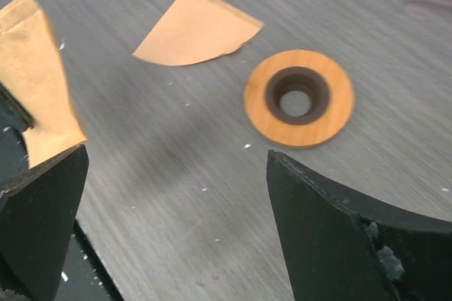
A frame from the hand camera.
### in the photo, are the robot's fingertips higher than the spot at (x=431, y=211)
Yes.

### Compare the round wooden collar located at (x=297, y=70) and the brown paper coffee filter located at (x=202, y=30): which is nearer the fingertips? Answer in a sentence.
That's the round wooden collar.

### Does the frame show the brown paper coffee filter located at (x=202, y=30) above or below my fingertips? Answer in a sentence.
The brown paper coffee filter located at (x=202, y=30) appears above the fingertips in the frame.

